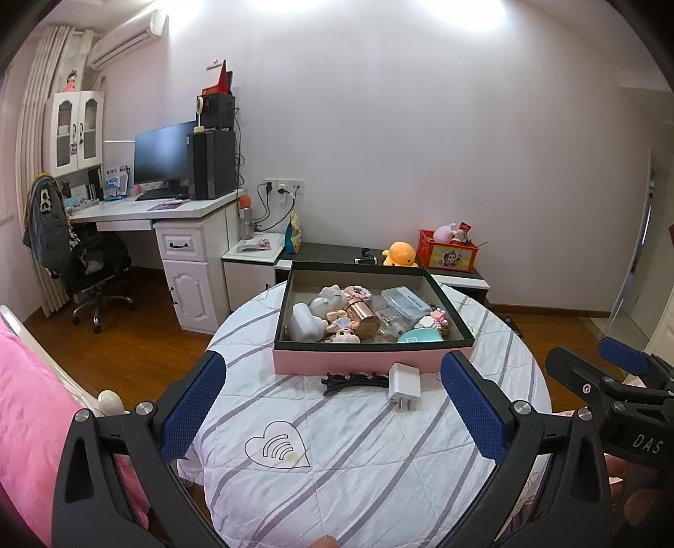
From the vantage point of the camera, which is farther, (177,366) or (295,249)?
(295,249)

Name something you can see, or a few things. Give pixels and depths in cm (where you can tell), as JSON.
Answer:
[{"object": "air conditioner", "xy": [126, 40]}, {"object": "speaker", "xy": [215, 110], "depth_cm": 103.7}, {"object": "dark monitor", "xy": [162, 153], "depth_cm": 124.8}, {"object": "white cabinet", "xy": [76, 130]}, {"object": "jacket", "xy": [46, 223]}, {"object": "white desk", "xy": [168, 208], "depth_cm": 108.6}]

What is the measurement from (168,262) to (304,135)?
1020 millimetres

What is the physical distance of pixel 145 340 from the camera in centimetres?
123.2

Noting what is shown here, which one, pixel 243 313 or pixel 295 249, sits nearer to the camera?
pixel 243 313

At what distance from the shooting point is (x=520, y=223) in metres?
1.442

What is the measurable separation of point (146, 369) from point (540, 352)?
2440mm

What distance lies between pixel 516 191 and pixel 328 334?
1716mm

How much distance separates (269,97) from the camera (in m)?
1.227

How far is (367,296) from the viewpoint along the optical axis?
46.7cm

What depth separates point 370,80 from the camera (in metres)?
1.155

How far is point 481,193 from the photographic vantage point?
1.393 m

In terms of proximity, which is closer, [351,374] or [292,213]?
[351,374]

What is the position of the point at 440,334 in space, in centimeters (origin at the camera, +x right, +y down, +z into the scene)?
(18.0, 9.3, 39.3)

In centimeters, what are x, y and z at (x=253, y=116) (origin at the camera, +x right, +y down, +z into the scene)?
(-45.8, -95.9, 128.1)

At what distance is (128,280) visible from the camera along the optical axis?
1.764 meters

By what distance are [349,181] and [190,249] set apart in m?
0.948

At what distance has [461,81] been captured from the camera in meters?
1.085
